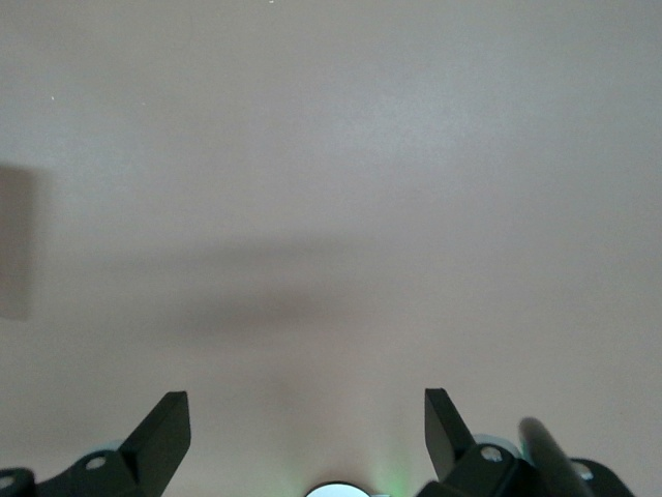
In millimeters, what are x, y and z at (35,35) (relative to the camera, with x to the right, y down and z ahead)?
(-445, -320, 593)

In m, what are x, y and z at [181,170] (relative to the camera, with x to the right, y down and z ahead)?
(-0.237, -0.124, 0.621)

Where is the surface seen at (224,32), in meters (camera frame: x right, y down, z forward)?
(-0.159, -0.318, 0.582)

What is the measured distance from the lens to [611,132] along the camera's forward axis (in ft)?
1.918

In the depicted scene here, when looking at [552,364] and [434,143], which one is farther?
[552,364]

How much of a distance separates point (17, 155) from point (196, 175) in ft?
0.945

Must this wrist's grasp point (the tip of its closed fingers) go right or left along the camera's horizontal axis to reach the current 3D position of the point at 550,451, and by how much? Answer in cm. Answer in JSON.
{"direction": "right", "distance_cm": 14.5}

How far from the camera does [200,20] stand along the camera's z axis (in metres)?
0.580

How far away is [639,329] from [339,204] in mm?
522

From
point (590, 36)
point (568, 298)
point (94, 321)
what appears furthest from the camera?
point (94, 321)

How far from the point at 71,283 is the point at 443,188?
0.624 metres

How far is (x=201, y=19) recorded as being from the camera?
1.903ft

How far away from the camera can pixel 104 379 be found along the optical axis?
692mm

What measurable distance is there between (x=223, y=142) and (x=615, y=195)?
1.972 ft

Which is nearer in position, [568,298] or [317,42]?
[317,42]

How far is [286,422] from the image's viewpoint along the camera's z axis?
0.693 meters

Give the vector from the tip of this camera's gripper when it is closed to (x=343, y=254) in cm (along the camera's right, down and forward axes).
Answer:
(2.7, -5.3, 47.1)

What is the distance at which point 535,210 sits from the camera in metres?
0.610

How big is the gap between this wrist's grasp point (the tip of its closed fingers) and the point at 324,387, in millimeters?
543

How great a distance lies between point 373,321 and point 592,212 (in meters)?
0.375

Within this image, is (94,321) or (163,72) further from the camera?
(94,321)

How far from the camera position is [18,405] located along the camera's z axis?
0.708m

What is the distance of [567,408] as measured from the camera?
2.188 feet

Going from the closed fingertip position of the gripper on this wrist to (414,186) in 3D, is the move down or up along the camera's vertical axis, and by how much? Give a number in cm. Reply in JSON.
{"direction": "up", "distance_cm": 15.6}

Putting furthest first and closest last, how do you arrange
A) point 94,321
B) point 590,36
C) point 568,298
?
point 94,321 → point 568,298 → point 590,36

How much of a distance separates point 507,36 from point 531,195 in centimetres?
23.1

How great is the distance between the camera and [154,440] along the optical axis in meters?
0.120
